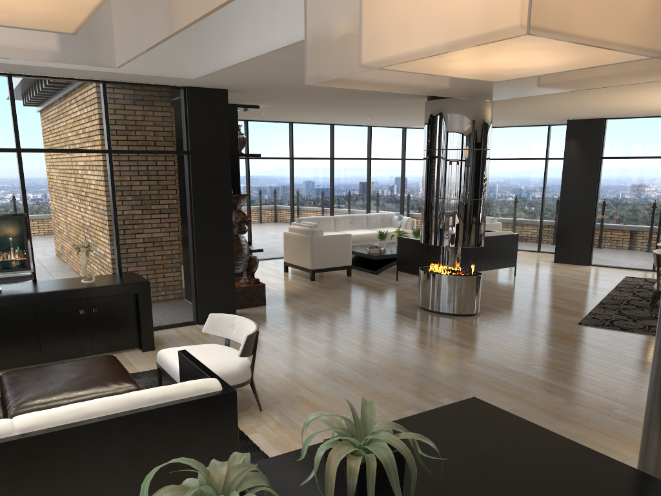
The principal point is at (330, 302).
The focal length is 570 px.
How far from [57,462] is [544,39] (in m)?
2.54

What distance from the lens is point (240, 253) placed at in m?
7.65

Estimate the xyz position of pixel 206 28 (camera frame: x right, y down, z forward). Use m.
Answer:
(-1.17, -2.57, 5.35)

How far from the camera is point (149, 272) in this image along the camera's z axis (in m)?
6.57

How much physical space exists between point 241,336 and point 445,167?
3741 mm

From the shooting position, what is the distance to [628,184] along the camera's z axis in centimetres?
1047

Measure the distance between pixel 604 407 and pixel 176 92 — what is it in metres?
5.34

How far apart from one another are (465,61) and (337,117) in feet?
32.3

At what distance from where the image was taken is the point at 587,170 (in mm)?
10725

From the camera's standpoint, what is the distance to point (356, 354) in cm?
584

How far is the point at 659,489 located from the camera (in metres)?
1.48

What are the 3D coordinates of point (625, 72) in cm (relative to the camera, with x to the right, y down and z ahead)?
(59, -46, 114)

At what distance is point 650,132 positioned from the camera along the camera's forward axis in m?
10.1

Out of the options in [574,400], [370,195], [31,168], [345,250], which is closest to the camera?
[574,400]

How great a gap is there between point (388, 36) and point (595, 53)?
1.20 feet

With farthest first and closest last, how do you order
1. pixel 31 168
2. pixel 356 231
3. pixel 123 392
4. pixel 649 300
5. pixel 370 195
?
pixel 370 195 → pixel 356 231 → pixel 649 300 → pixel 31 168 → pixel 123 392

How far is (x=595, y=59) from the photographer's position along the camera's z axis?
3.38ft

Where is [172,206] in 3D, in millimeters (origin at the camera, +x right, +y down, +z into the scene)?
(-1819, -1102, 6566)

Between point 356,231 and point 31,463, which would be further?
point 356,231

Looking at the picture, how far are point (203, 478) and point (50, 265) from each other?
5537mm

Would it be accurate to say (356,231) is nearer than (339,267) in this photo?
No

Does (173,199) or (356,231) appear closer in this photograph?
(173,199)

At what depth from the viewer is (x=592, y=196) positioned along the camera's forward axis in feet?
35.3
